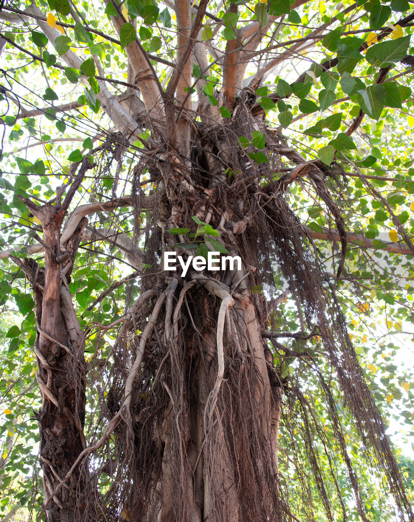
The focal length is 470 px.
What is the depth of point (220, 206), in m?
2.96
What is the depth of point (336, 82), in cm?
210.7
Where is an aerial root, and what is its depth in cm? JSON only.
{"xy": [180, 306], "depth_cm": 245.4}
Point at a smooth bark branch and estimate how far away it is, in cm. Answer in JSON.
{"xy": [104, 92], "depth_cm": 320.2}
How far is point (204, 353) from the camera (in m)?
2.55
